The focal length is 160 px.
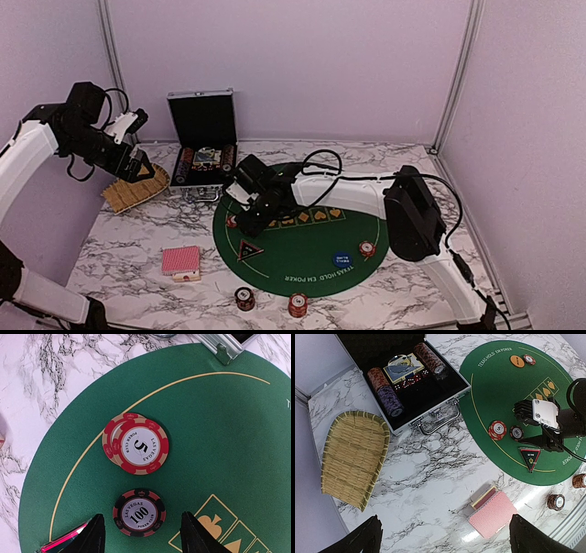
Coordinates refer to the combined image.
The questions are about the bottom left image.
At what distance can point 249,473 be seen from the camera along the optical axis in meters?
0.120

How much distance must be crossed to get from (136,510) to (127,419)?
67 millimetres

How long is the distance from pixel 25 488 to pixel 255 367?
26.3cm

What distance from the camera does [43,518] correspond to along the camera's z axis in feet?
0.346

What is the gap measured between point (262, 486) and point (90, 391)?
7.17 inches

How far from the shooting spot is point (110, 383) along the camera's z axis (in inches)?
4.66

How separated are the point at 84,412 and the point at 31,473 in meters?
0.070

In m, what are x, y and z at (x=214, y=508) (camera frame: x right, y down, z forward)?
(0.062, 0.056, 0.115)

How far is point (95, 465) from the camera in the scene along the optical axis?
112 mm

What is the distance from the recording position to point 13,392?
0.114m

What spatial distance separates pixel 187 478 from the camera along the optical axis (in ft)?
0.380

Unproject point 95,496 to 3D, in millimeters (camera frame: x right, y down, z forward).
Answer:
(-35, 41, 110)

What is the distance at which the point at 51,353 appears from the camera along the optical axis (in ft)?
0.391

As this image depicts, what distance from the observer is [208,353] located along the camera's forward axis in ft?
0.416
